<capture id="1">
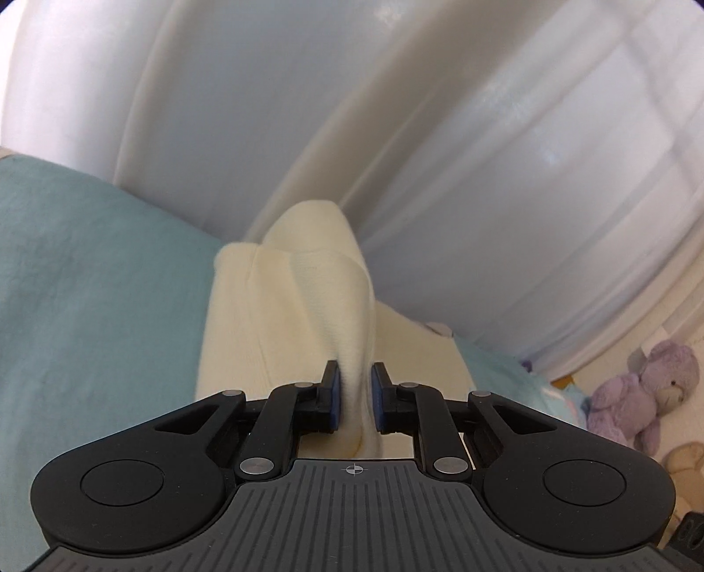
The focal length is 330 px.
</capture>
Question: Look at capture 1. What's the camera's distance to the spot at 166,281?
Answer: 9.6in

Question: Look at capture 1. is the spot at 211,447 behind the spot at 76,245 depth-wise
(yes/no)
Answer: No

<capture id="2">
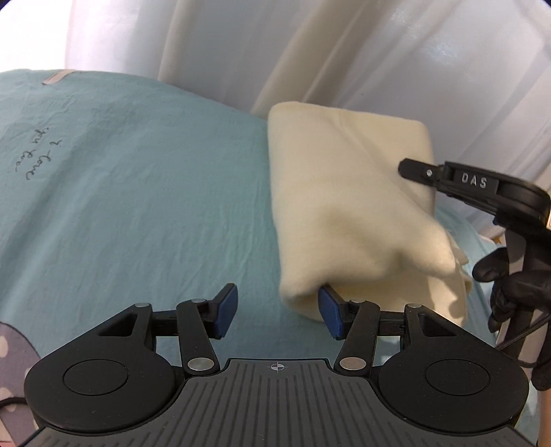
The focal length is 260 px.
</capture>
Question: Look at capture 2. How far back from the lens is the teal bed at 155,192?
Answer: 7.9in

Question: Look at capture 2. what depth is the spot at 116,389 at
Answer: 1.7in

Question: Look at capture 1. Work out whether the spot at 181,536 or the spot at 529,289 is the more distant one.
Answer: The spot at 529,289

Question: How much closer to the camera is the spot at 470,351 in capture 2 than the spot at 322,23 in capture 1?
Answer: 6.3in

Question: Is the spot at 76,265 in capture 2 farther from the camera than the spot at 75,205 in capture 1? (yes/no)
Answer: No

